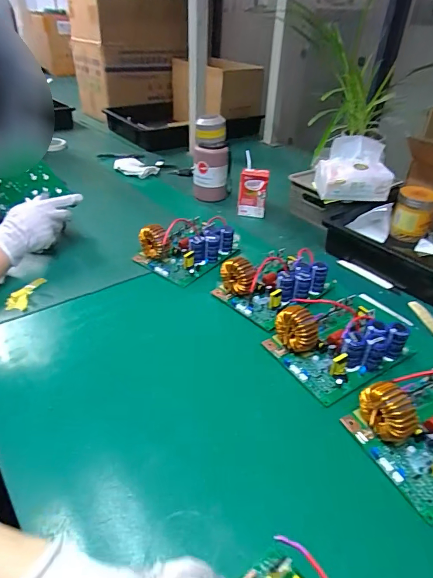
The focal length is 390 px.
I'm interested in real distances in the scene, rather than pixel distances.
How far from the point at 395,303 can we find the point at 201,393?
41.0cm

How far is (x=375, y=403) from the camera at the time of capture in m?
0.460

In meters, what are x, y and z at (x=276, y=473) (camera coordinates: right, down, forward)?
(0.075, 0.232, 0.491)

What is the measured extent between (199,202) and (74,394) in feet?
2.324

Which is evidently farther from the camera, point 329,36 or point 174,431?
point 329,36

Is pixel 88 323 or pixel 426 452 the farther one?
pixel 88 323

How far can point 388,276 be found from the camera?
78.5 centimetres

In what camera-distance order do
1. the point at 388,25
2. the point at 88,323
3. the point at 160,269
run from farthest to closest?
1. the point at 388,25
2. the point at 160,269
3. the point at 88,323

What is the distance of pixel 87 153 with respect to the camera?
1.459 metres

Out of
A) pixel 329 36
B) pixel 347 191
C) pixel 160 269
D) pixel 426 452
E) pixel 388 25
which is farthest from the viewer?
pixel 388 25

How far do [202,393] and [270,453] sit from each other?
124mm

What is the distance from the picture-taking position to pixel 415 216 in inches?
35.07

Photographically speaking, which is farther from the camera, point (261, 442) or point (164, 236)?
point (164, 236)

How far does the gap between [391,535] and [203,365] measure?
310 millimetres

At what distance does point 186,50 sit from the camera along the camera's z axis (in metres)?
1.740

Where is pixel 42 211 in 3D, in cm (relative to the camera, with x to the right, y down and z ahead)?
(-33.4, -14.9, 75.0)

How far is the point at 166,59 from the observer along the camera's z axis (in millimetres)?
1856

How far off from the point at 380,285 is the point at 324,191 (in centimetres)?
25.1

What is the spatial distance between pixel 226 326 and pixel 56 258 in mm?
401

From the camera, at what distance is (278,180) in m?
1.147

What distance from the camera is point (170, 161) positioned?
57.87 inches

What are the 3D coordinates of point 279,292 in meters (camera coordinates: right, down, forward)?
(0.108, 0.005, 0.667)

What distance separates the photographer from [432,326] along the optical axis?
0.677 metres
